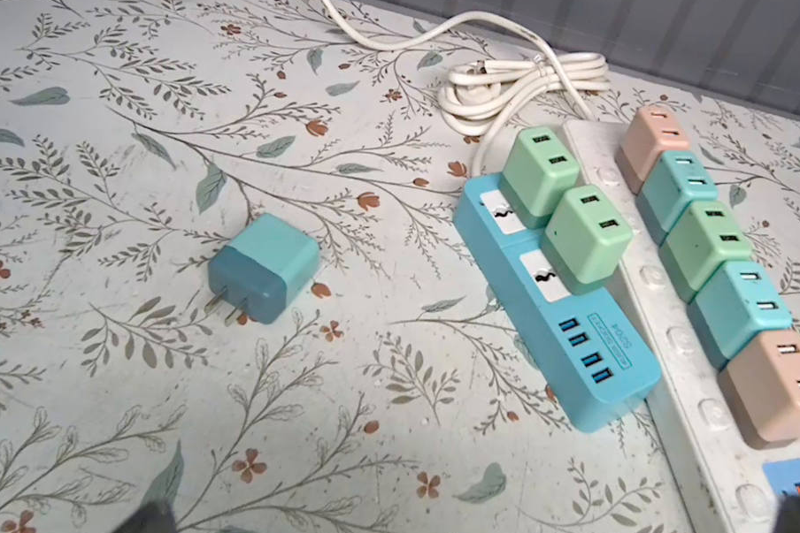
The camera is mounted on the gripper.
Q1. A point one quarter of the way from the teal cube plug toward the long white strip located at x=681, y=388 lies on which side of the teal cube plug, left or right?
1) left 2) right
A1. 2) right

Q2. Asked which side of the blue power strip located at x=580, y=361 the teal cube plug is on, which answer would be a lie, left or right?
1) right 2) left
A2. 1) right

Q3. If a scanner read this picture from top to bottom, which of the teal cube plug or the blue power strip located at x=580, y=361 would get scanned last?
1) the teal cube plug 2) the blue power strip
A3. 2) the blue power strip

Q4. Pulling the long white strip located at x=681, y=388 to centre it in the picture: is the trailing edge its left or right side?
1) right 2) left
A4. 1) right

